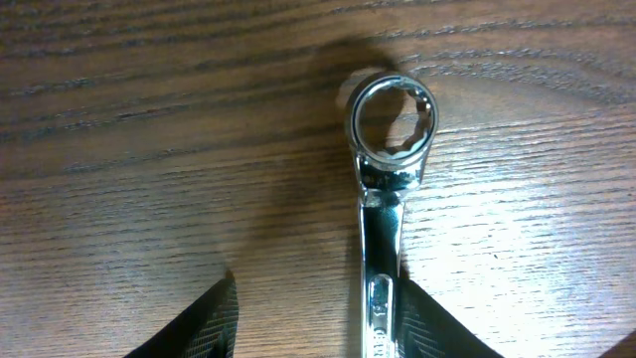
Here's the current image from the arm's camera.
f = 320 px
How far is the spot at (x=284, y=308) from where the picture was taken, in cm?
around 9.9 centimetres
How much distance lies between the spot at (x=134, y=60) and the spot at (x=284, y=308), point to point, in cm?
around 7.9 centimetres
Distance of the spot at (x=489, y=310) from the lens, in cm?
around 9.9 centimetres
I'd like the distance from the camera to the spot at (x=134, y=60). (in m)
around 0.074 metres
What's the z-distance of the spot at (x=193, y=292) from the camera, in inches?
around 3.8 inches
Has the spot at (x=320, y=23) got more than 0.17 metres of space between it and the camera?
no
